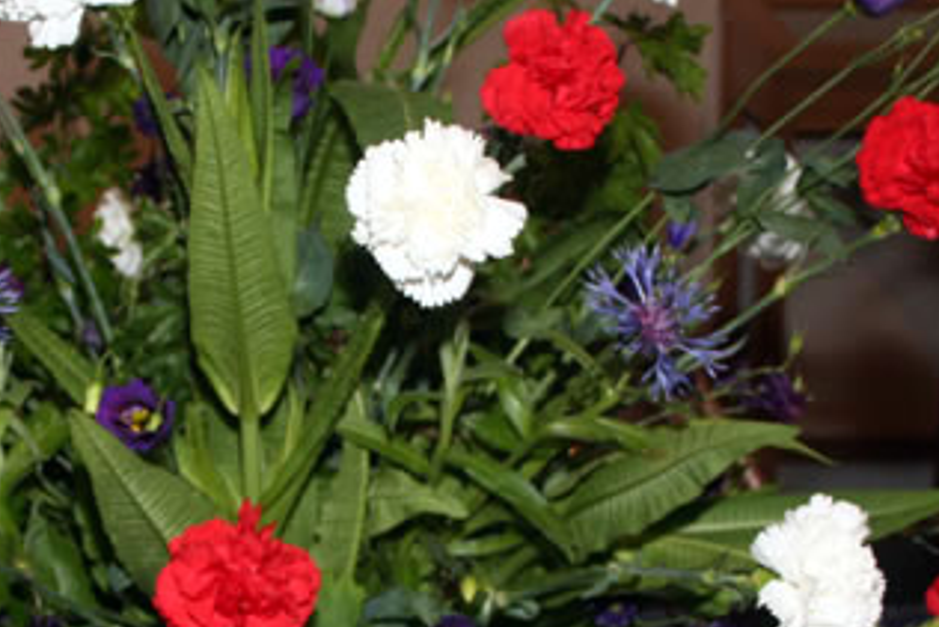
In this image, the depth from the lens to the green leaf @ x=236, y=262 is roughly 1.126 metres.
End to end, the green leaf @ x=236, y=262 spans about 0.141 metres.
